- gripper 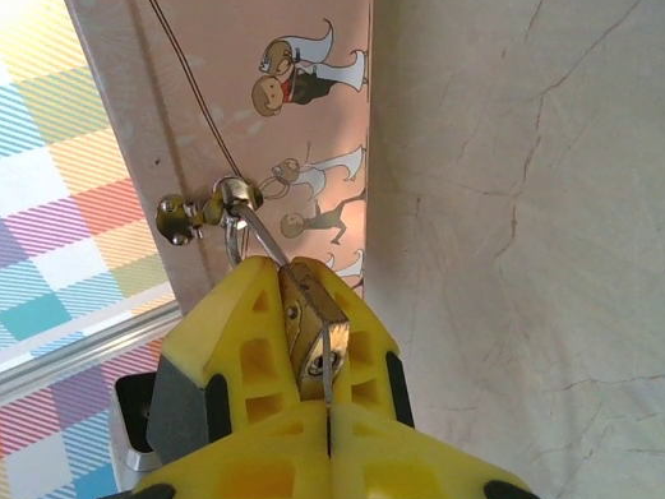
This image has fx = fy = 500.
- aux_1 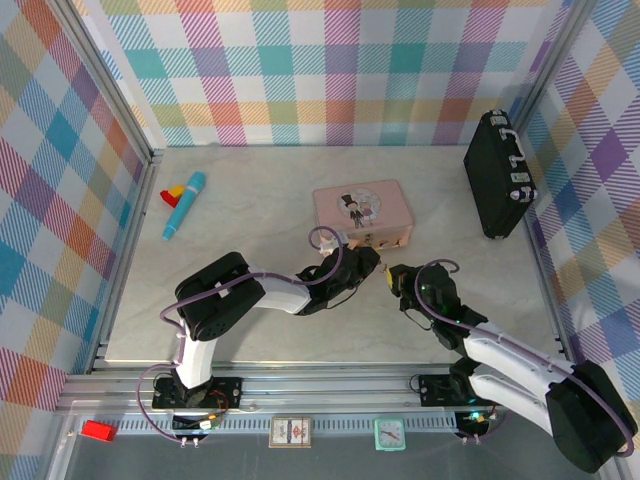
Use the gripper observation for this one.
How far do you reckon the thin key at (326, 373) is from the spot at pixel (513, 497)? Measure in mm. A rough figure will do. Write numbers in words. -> Seventy millimetres.
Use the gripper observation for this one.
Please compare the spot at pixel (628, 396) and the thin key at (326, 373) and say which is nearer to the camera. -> The thin key at (326, 373).
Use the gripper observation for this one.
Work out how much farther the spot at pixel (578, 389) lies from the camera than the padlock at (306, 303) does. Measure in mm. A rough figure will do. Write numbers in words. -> Forty-six millimetres.
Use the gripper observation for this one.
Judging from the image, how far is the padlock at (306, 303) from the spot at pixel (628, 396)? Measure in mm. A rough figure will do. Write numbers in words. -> One hundred five millimetres.
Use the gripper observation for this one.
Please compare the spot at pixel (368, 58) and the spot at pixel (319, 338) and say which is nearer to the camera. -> The spot at pixel (319, 338).
